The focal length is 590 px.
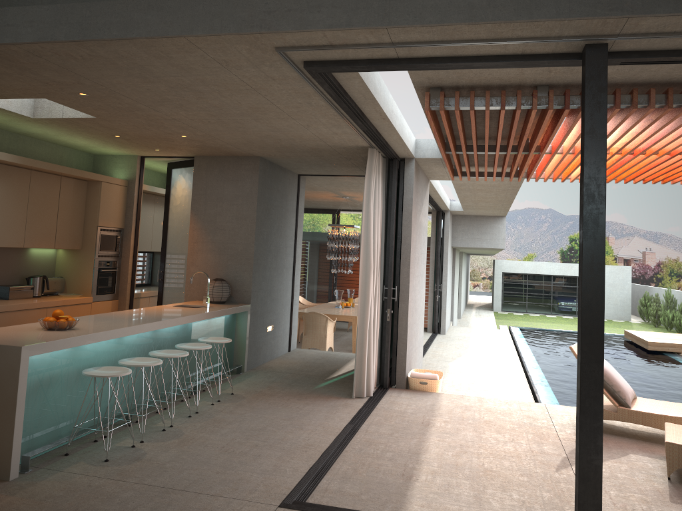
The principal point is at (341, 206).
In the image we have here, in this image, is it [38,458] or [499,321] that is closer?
[38,458]

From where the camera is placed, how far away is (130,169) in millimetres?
8675

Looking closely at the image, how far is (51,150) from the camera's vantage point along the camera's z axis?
799 cm

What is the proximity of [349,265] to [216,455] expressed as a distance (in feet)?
27.9

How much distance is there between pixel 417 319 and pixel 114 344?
4548 mm

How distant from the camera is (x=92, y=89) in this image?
5061 mm

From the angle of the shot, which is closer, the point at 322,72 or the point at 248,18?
the point at 248,18

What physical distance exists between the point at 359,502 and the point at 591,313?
6.61 feet

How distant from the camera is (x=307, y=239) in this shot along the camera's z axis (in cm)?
1735

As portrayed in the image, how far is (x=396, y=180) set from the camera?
759cm

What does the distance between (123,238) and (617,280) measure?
28049 mm

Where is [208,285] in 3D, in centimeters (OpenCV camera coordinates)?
(-165, 100, 736)

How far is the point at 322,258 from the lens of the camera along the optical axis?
56.4 ft

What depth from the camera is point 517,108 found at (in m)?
4.30

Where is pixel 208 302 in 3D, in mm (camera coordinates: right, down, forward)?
(-1651, 1203, 7350)

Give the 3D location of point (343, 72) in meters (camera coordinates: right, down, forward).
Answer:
(0.02, -0.93, 4.09)

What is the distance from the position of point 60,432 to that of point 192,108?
9.80 ft

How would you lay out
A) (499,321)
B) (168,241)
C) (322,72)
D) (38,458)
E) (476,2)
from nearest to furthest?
1. (476,2)
2. (322,72)
3. (38,458)
4. (168,241)
5. (499,321)

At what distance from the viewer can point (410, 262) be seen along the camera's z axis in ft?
25.0

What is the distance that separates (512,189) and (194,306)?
19.8ft

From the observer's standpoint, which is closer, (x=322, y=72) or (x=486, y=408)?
(x=322, y=72)

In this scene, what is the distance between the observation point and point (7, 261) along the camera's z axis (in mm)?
7304

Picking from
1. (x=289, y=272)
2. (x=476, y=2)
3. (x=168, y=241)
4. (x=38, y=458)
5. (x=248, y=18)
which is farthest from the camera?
(x=289, y=272)
